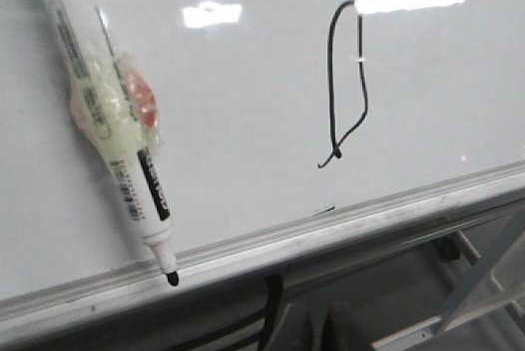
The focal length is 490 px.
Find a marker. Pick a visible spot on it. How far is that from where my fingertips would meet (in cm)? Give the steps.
Where the fingertips would meet: at (318, 339), depth ≈ 11.6 cm
Marker: at (112, 98), depth ≈ 17.4 cm
Ahead = object depth - fingertip depth = 17.4 - 11.6 = 5.8 cm
Right of the fingertips ≈ -7.2 cm
Down from the fingertips ≈ -6.8 cm
Straight-line distance = sqrt(ahead^2 + right^2 + down^2) = sqrt(5.8^2 + (-7.2)^2 + (-6.8)^2) = 11.5 cm
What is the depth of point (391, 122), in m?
0.268
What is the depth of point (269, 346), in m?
0.091
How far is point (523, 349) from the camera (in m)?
1.278
